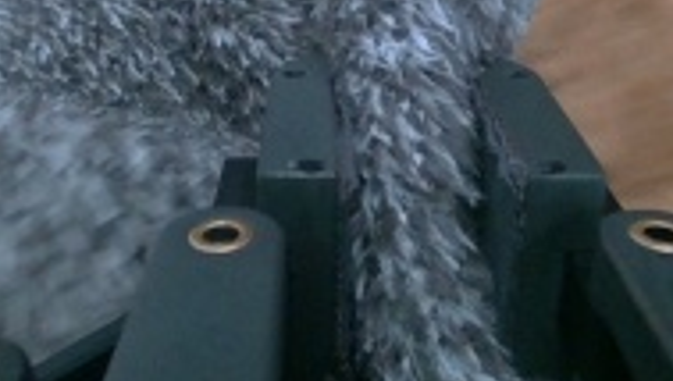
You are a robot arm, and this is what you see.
**Identify whichever of the spot at (621,55) and the spot at (500,154) lies farther from the camera.**
The spot at (621,55).

**In three-dimensional space, how far apart are the spot at (500,154) and the spot at (454,119), in cm? A rough figure will do.**
1 cm.

**Quick one: depth of the spot at (454,119), in cm? A rough figure will do.**
10 cm.

**Compute the depth of the spot at (446,87) in camera coordinates. I need it in cm. A rough figure will do.**
10 cm.

**For this image, determine the depth of the spot at (322,154). I need it in cm. A rough figure will do.**
9 cm.

